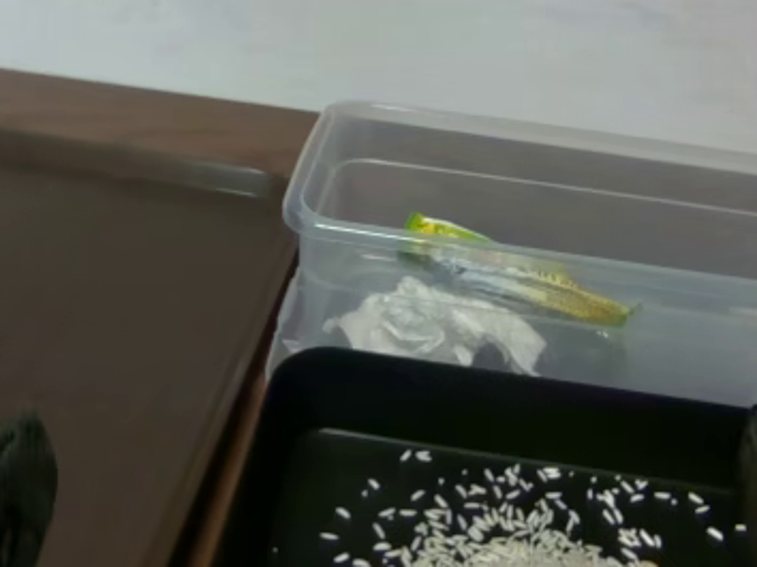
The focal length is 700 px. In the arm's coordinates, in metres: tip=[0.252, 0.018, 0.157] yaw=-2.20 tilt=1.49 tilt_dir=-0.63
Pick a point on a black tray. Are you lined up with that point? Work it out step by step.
Black tray: at (360, 405)
Going straight down, the gripper lands: below the image
Gap right in the image ≈ 0.002 m
Gap up in the image ≈ 0.161 m
Image right, in the arm's axes = (cos(yaw), sin(yaw)) = (cos(-2.20), sin(-2.20)) = (-0.589, -0.808)
Image up, in the arm's axes = (-sin(yaw), cos(yaw)) = (0.808, -0.589)
Move = gap right × image right + gap up × image up = 0.002 × (-0.589, -0.808) + 0.161 × (0.808, -0.589) = (0.129, -0.096) m
Goal = tip + move = (0.252, 0.018) + (0.129, -0.096) = (0.381, -0.078) m
Length of the move = √(0.129² + (-0.096)²) = 0.161 m
Lined up (within 0.02 m)? 0.161 ≥ 0.02, so no
